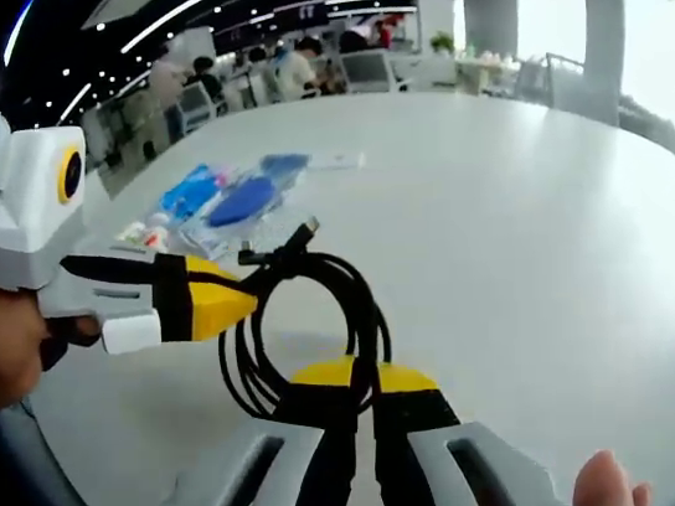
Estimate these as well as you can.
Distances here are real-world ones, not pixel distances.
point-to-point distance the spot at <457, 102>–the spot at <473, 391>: 794 mm.
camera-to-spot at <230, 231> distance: 312 mm.
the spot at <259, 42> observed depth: 2475 mm.
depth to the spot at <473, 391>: 143 mm.
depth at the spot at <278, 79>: 1892 mm.
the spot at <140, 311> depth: 93 mm.
